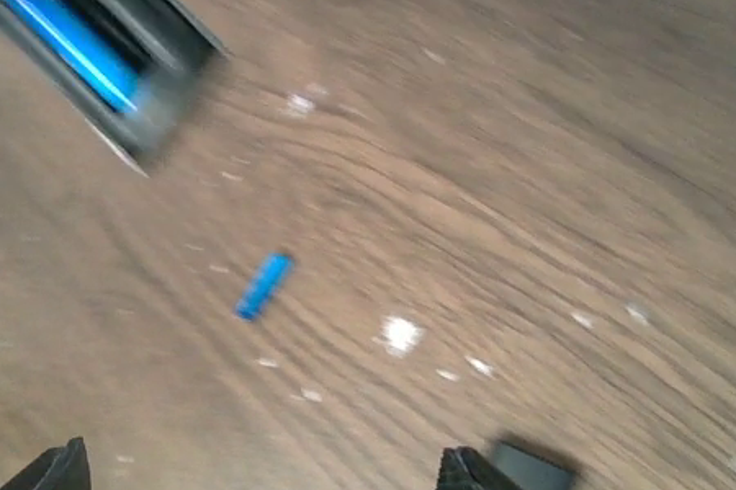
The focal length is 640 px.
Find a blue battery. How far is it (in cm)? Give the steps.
Position in the image: (275, 268)
Edge pixels: (243, 317), (286, 253)
Apparent size = sqrt((286 - 243)^2 + (317 - 253)^2) = 77 px
Real size: about 4.5 cm
Distance from the camera = focal length * real size / apparent size = 640 * 4.5 / 77 = 37.4 cm
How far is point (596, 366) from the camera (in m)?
0.294
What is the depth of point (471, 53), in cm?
36.6
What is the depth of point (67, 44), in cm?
15.9
